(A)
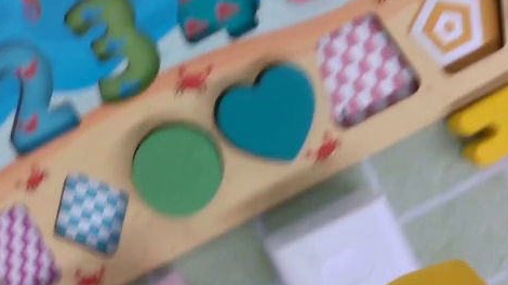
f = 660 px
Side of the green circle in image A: left.
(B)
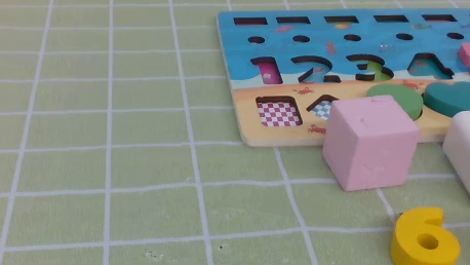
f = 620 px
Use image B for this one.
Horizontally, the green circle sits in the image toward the right.
